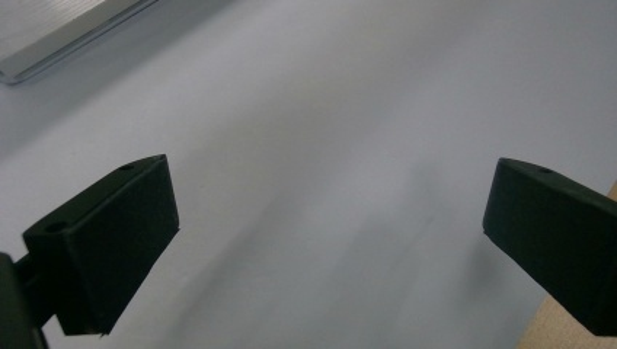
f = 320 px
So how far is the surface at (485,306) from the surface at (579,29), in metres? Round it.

0.16 metres

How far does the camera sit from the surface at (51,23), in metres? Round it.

0.17 metres

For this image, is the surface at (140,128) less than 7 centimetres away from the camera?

No

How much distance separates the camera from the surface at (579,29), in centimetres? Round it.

17 centimetres

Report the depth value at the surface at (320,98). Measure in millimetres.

156 millimetres

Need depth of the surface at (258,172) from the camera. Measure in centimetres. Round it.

14 centimetres

